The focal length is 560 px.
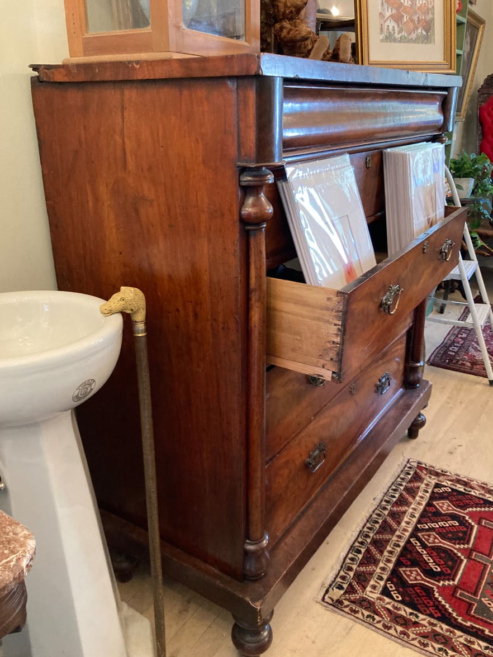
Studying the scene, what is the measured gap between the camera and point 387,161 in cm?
136

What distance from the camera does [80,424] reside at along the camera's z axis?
1.29 m

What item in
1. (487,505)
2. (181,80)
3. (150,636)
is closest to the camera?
(181,80)

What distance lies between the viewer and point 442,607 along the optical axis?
1.31 metres

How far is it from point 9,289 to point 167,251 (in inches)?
15.6

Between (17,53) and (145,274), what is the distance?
19.2 inches

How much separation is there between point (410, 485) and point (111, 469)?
0.94 m

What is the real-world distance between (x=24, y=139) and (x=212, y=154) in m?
0.45

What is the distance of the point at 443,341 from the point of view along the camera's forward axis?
274 centimetres

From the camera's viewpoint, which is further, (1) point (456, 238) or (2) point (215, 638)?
(1) point (456, 238)

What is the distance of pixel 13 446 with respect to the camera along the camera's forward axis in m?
0.86

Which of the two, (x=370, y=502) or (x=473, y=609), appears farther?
(x=370, y=502)

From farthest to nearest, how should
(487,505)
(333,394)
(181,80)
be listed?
(487,505), (333,394), (181,80)

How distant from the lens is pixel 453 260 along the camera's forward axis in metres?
1.48

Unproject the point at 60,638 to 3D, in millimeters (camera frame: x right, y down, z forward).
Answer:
(-319, 533, 972)

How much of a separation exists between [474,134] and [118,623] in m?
4.03

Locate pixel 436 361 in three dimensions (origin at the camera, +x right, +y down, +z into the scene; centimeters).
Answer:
(86, 15, 254)

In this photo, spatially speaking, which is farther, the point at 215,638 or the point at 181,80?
the point at 215,638

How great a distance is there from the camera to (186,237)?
950 mm

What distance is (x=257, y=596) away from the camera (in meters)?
1.09

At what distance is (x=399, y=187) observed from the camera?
1362mm

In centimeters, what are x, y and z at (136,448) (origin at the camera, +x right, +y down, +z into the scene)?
(-23, 26, 120)

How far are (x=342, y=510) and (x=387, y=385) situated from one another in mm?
435
